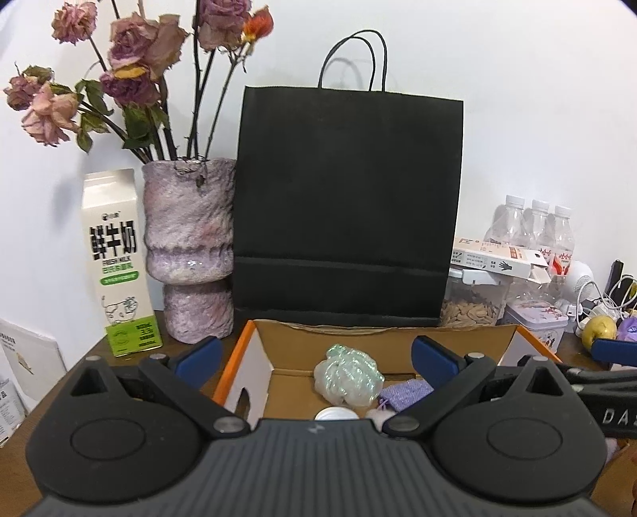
- How far back from the lens is the shiny pale-green ball at 346,376? Tell me briefly.
- Close to 10in.
- Which object has the greater depth, the surface at 225,114 or the milk carton at 118,262? Answer in a sentence.
- The surface at 225,114 is deeper.
- I want to know how far the open cardboard box at 358,338 is from the camera. Tell me briefly.
- Looks like 12in.
- i need the depth for the black paper bag at 346,207
Tell me briefly.
- Depth: 13in.
- Which sits further from the lens, the surface at 241,151 or the surface at 110,143? Answer in a sentence.
- The surface at 110,143 is the farther one.
- Which of these is closer to the viewer: the surface at 515,103 or the surface at 290,334? Answer in a sentence.
- The surface at 290,334 is nearer.
- Tell me how far into the scene the surface at 423,134 sits, measured from the camera. Tell me briefly.
- Close to 11in.
- How far is it from the milk carton at 118,262 over to the open cardboard box at 358,338? Answer in a sentence.
- The distance is about 12in.
